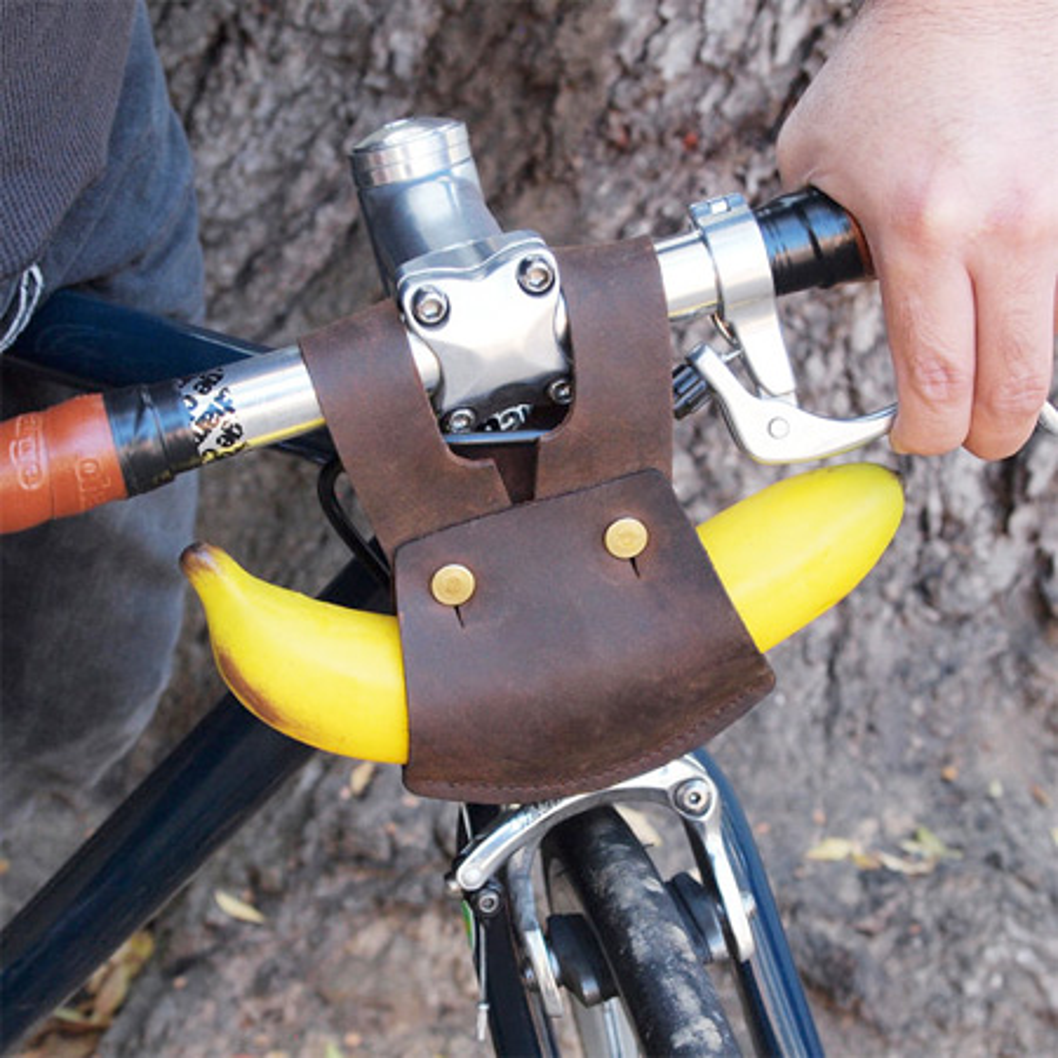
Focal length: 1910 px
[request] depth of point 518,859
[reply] around 62.5 centimeters
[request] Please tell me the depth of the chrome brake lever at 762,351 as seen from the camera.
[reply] around 54.3 centimeters
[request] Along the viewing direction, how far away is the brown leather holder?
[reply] around 53.1 centimeters
